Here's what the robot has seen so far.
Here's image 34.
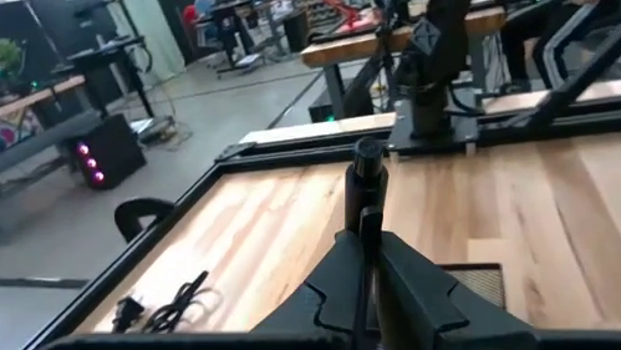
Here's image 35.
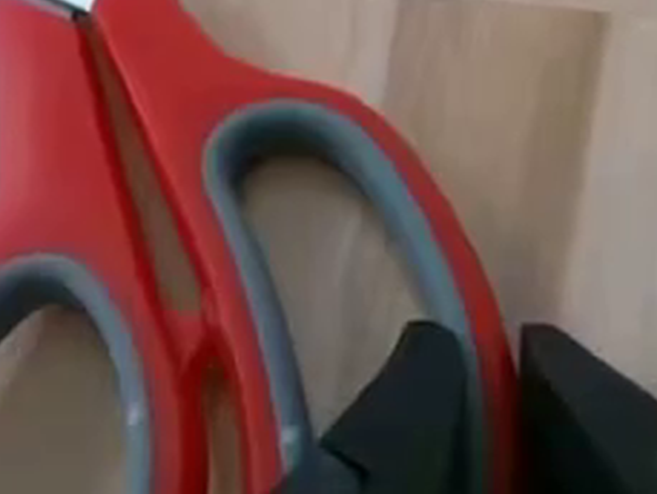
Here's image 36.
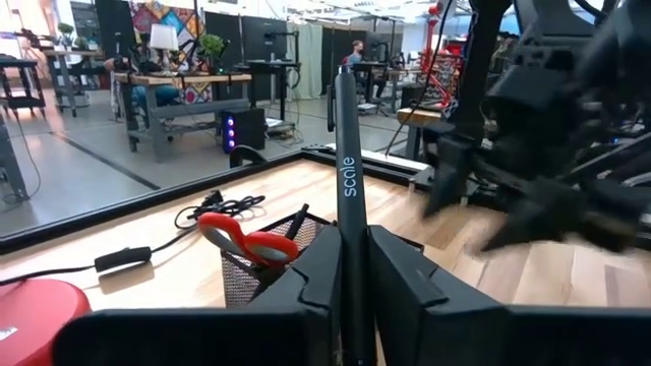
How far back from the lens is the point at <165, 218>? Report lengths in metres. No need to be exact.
0.5m.
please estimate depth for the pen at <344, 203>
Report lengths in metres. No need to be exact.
0.1m.
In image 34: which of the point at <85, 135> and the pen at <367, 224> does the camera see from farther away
The point at <85, 135>.
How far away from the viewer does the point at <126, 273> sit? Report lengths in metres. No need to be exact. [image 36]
0.4m.
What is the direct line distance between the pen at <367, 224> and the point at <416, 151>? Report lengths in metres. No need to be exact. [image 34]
0.5m.
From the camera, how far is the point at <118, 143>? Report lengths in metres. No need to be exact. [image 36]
4.0m.
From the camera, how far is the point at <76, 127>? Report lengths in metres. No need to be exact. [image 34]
3.6m.
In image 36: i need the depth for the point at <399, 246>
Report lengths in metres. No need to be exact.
0.1m.
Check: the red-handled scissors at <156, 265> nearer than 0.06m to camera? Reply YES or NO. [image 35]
NO.
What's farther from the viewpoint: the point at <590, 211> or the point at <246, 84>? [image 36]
The point at <246, 84>.
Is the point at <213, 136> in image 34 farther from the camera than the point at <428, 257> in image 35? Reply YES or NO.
YES.
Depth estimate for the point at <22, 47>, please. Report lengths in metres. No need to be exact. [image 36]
4.4m.
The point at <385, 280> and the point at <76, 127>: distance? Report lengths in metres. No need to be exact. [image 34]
4.0m.
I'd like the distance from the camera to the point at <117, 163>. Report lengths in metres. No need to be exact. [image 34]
3.5m.
